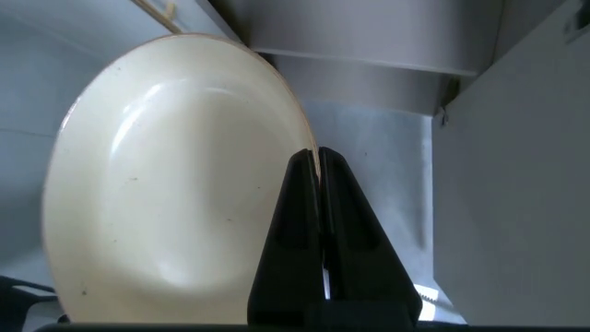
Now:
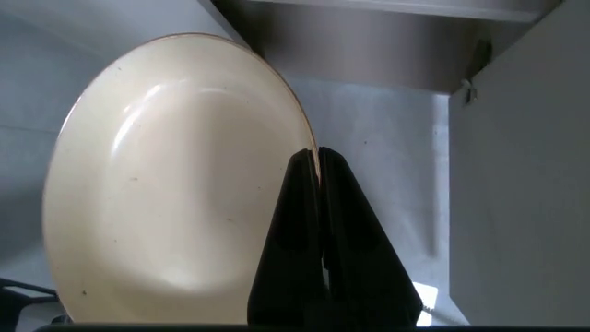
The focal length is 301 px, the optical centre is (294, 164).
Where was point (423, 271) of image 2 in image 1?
[414, 262]
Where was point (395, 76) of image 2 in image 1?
[388, 101]
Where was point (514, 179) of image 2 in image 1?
[469, 184]
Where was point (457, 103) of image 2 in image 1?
[436, 124]
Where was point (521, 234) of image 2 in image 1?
[472, 223]
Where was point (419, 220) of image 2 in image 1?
[410, 219]
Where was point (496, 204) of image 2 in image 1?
[460, 202]
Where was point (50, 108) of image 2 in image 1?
hidden
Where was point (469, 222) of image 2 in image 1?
[445, 218]
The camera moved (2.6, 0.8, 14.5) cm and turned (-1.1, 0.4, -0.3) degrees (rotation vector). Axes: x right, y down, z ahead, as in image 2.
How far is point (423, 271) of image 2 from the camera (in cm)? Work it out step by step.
Match in image 1: (414, 262)
Lens distortion: small
Corrected for the turn = (414, 262) rotated by (1.1, -0.4, 0.3) degrees = (410, 256)
Disparity in y = 256 − 271 = -15 px
Pixels from centre = 256 − 164 = 92 px
Depth = (focal length × move down − pixels from centre × move ahead) / disparity = (301 × 0.8 − 92 × 14.5) / (-15) = (240.8 − 1334) / (-15) = -1093.2 / (-15) = 72.9 cm
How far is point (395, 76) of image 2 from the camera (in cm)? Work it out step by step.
Match in image 1: (388, 101)
Lens distortion: small
Corrected for the turn = (388, 101) rotated by (1.1, -0.4, 0.3) degrees = (386, 96)
Disparity in y = 96 − 76 = 20 px
Pixels from centre = 96 − 164 = -68 px
Depth = (focal length × move down − pixels from centre × move ahead) / disparity = (301 × 0.8 − (-68) × 14.5) / 20 = (240.8 − (-986)) / 20 = 1226.8 / 20 = 61.3 cm
